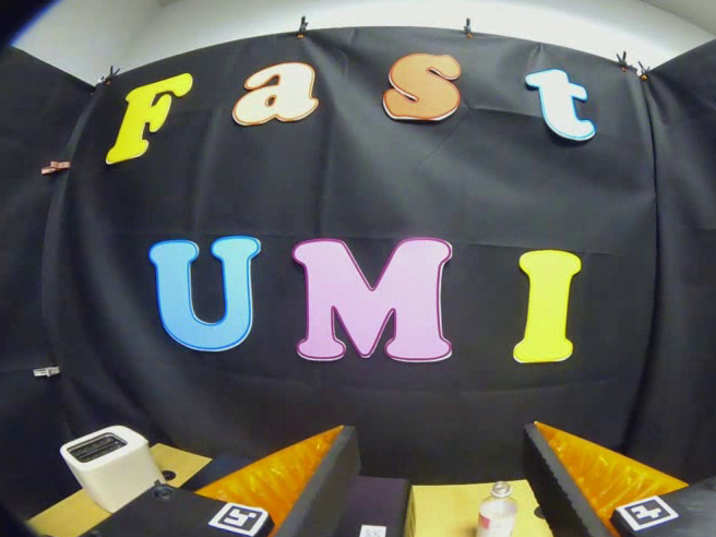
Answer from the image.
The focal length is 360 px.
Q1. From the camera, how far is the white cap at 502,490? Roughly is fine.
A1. Roughly 40 centimetres

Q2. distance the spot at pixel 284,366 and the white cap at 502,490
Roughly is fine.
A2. Roughly 59 centimetres

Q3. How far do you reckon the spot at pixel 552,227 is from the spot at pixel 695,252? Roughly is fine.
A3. Roughly 42 centimetres

